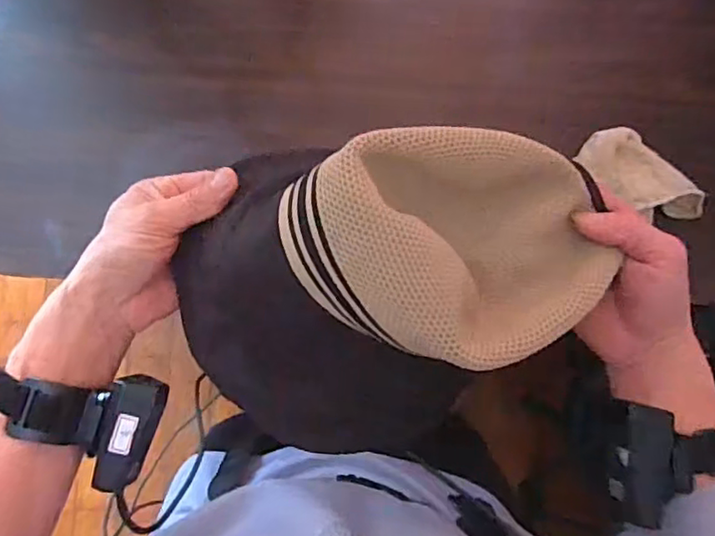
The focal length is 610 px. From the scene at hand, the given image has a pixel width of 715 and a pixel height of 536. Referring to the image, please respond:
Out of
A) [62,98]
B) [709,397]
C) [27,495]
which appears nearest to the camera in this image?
[27,495]

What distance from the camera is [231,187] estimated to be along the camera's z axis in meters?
0.411

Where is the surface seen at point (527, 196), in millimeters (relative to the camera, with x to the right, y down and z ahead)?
(111, -48, 404)

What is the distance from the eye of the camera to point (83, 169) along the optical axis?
2.096 feet

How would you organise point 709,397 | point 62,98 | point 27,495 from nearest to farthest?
point 27,495
point 709,397
point 62,98

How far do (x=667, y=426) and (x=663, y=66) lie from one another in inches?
17.18

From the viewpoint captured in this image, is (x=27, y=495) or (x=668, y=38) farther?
(x=668, y=38)

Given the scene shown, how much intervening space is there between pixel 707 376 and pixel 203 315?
33.4cm

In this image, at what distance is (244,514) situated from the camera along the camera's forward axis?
1.372 feet

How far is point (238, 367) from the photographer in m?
0.419

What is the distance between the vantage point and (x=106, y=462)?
0.398 m

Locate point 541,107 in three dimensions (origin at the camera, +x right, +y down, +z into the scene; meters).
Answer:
(0.201, -0.178, 0.668)

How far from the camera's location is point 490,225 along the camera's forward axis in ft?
1.313

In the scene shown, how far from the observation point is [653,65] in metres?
0.651

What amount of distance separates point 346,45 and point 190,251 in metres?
0.357

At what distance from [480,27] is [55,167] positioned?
0.485 m

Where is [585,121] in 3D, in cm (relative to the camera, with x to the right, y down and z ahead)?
(24.5, -16.0, 66.0)

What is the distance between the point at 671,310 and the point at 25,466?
0.419 meters

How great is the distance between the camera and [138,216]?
399 mm

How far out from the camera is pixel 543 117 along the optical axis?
668 mm

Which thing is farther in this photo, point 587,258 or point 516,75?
point 516,75

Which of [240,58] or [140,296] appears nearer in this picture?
[140,296]

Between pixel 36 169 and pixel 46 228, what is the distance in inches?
2.44
